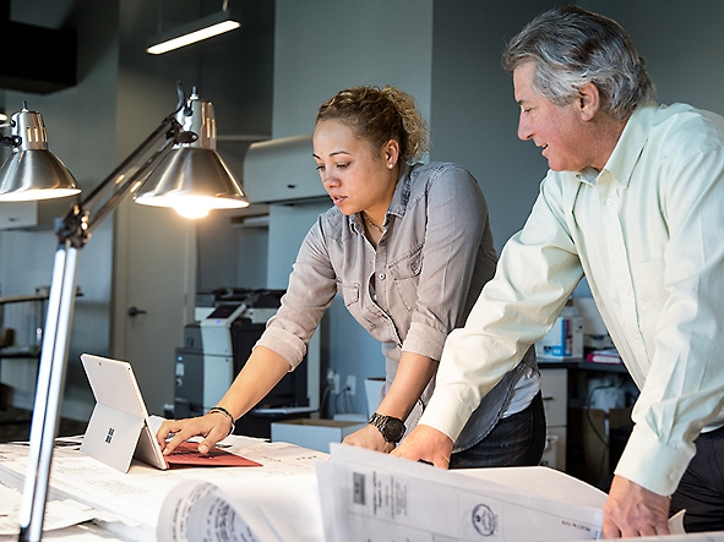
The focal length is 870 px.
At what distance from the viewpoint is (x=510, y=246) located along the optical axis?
1508 millimetres

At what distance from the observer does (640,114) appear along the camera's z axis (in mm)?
1319

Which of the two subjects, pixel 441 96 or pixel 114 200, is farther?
pixel 441 96

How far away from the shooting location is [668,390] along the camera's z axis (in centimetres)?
100

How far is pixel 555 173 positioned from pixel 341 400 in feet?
15.2

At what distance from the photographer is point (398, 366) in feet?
5.61

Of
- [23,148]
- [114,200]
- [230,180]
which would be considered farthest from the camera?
[23,148]

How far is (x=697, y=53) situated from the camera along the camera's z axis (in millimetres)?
5289

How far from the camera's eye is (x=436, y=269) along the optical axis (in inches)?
66.3

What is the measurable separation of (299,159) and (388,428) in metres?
4.36

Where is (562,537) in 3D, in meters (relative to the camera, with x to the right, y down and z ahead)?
(0.23, 0.30, 0.97)

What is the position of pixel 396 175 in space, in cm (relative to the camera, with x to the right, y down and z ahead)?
(7, -20, 184)

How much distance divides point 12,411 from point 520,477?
8211mm

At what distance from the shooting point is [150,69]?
25.1 feet

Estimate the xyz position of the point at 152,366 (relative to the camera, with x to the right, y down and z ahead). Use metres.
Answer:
(-1.85, 0.84, 7.67)

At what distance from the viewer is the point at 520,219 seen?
5.58 meters

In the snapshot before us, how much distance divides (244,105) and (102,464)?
701cm

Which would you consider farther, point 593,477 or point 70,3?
point 70,3

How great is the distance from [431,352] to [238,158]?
6.83m

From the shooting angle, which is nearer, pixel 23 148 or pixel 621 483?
pixel 621 483

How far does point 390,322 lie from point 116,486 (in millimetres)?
660

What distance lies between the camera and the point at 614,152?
1.29 metres

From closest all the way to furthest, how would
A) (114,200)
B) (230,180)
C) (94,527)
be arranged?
(114,200) < (94,527) < (230,180)
